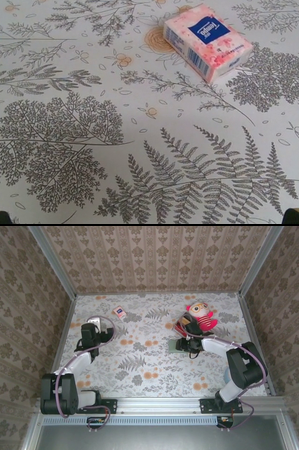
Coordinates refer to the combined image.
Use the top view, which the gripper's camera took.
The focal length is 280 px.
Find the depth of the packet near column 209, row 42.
259 mm.
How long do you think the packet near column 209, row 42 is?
Around 76 mm long.
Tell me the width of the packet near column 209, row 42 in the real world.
My estimate is 53 mm.
